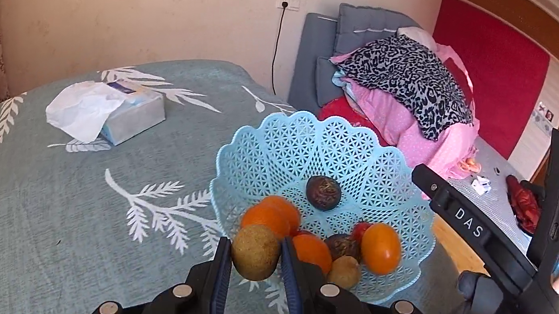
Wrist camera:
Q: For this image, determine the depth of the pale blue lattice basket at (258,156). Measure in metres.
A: Close to 0.268 metres.
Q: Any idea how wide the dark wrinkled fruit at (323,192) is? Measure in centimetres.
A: Just about 3.8 centimetres.
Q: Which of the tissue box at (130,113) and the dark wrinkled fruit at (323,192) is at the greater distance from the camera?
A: The tissue box, by depth.
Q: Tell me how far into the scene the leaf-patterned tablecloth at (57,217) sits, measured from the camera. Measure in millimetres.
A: It's about 196 millimetres away.
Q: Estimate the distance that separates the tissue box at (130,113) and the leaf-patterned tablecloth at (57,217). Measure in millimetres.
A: Close to 159 millimetres.
